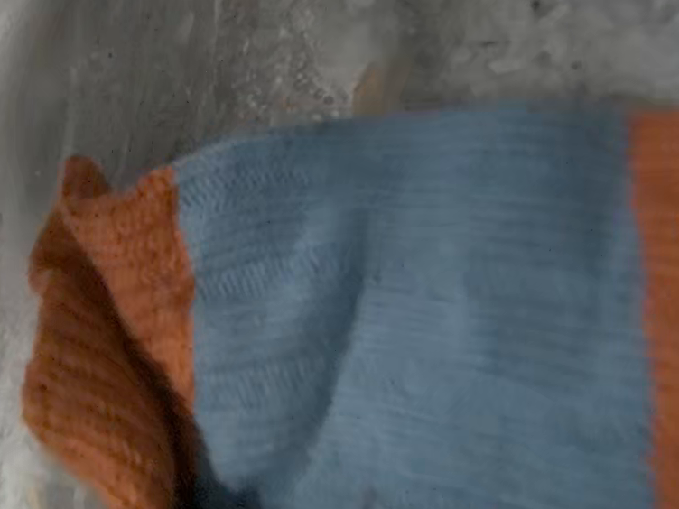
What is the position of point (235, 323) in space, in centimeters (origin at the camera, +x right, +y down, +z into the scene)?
(-1.6, 1.0, 9.2)

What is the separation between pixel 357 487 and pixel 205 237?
0.126 ft

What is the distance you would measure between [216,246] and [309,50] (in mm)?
45

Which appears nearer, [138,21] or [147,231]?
[147,231]

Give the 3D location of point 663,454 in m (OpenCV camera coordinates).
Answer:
(0.033, 0.020, 0.083)

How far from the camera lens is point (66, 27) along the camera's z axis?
0.139m

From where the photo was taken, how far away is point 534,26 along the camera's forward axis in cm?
10.7

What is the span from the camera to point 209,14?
0.126 metres

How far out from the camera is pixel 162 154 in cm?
12.1

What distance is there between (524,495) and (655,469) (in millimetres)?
13

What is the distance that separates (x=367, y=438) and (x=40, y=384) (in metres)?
0.048

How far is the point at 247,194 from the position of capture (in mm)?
94

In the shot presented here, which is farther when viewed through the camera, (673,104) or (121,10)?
(121,10)

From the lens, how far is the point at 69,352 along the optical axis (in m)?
0.088

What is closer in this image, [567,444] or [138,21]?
[567,444]

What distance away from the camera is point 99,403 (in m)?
0.087

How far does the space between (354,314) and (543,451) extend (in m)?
0.026

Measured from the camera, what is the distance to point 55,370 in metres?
0.086

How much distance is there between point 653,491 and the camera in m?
0.082

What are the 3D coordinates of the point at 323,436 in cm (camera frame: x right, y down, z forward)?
(-0.3, 2.4, 9.2)

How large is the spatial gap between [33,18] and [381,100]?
0.098 meters
